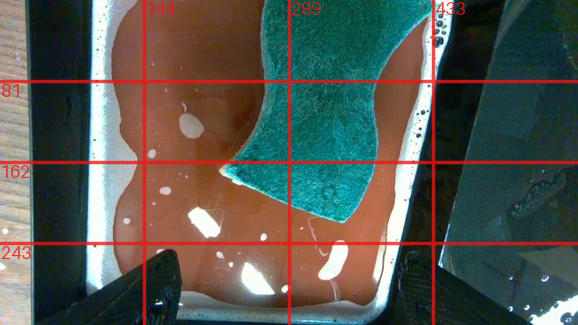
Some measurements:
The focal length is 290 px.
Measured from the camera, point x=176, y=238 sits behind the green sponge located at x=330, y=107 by 3.0 cm.
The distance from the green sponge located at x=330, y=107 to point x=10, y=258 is 18.9 cm.
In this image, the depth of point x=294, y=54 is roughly 12.6 cm.
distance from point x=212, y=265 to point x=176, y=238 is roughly 2.5 cm
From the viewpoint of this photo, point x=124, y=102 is 14.3 cm away.
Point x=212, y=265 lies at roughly 16.6 cm from the camera.
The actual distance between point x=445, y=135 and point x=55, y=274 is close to 19.9 cm.
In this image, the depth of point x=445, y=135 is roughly 15.0 cm.
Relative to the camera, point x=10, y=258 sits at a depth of 15.9 cm.
